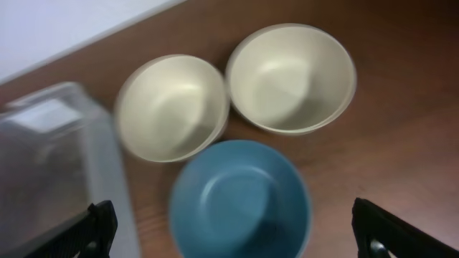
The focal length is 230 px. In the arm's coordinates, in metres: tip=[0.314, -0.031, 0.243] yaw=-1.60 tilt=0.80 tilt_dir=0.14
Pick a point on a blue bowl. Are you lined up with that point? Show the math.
Blue bowl: pixel (239, 204)
Going straight down, the gripper lands at: (258, 214)
Gap right in the picture ≈ -0.025 m
Gap up in the picture ≈ 0.014 m
Picture right, in the arm's axes = (cos(yaw), sin(yaw)) = (cos(-1.60), sin(-1.60)) = (-0.029, -1.000)
Picture up, in the arm's axes = (-sin(yaw), cos(yaw)) = (1.000, -0.029)
Move = gap right × picture right + gap up × picture up = -0.025 × (-0.029, -1.000) + 0.014 × (1.000, -0.029) = (0.015, 0.025) m
New position = tip + move = (0.314, -0.031) + (0.015, 0.025) = (0.329, -0.006) m
Distance to move = √(0.015² + 0.025²) = 0.029 m
Lined up (within 0.02 m)? 0.029 ≥ 0.02, so no
